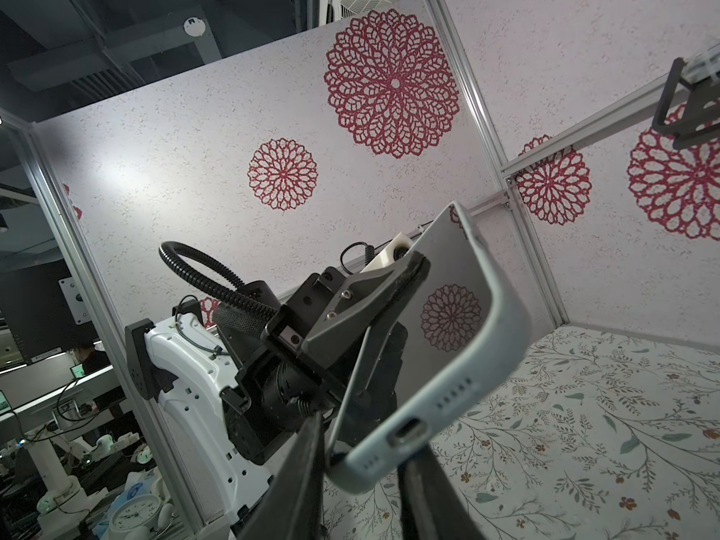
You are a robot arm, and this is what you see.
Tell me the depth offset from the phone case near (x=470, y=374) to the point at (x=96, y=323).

The depth gap between the phone case near (x=470, y=374) and the farther point at (x=96, y=323) is 58.9 centimetres.

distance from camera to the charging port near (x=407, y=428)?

Looking through the camera, the charging port near (x=407, y=428) is about 7.1 centimetres away.

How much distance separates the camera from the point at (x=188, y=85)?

Along the camera's viewing axis, the point at (x=188, y=85) is 70.8 centimetres out.

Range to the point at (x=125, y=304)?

The camera depth at the point at (x=125, y=304) is 68.5 centimetres.

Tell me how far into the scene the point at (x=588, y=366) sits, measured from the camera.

The estimated depth of the point at (x=588, y=366) from the camera is 60.7 centimetres.

